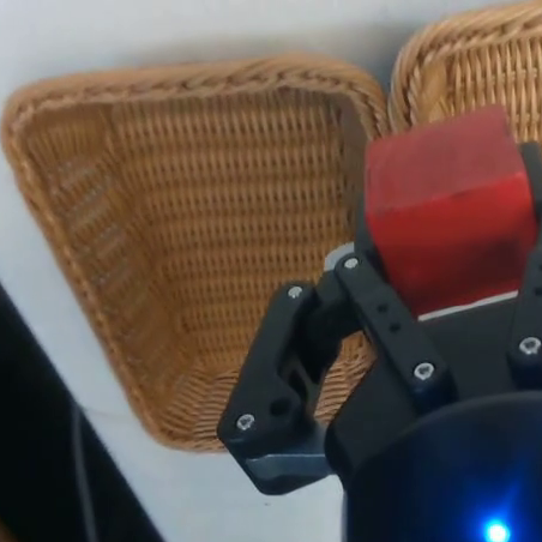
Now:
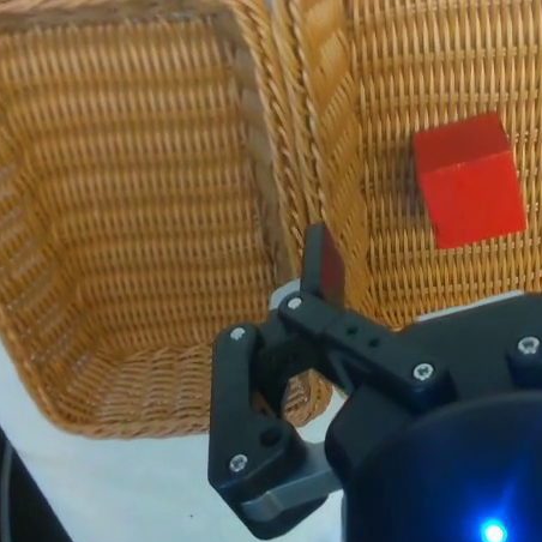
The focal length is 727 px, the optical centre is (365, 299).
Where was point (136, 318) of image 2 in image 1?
[229, 341]
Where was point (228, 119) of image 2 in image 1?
[328, 173]
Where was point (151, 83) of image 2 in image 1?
[259, 143]
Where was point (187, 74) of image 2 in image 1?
[293, 136]
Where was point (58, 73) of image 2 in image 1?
[172, 135]
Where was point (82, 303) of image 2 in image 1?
[181, 329]
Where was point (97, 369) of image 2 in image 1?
[193, 387]
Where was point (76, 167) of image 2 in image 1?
[184, 215]
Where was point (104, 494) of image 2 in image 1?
[188, 486]
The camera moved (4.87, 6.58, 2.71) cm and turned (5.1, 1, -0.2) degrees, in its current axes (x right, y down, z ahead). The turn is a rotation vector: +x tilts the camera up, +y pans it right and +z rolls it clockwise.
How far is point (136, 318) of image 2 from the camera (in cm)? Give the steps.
Match in image 1: (229, 341)
Lens distortion: small
Without the rotation = (229, 341) rotated by (-5.1, -1, 0.2) degrees = (214, 406)
Parallax in y = 406 - 318 = 88 px
Pixels from centre = 406 - 299 = 107 px
Depth = (focal length · move down - pixels from centre · move ahead) / parallax = (727 · 6.58 - 107 · 2.71) / 88 = (4783.66 - 289.97) / 88 = 4493.69 / 88 = 51.1 cm
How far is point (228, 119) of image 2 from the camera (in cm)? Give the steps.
Match in image 1: (328, 173)
Lens distortion: small
Without the rotation = (328, 173) rotated by (-5.1, -1, 0.2) degrees = (316, 239)
Parallax in y = 239 - 119 = 120 px
Pixels from centre = 239 - 299 = -60 px
Depth = (focal length · move down - pixels from centre · move ahead) / parallax = (727 · 6.58 - (-60) · 2.71) / 120 = (4783.66 - (-162.6)) / 120 = 4946.26 / 120 = 41.2 cm
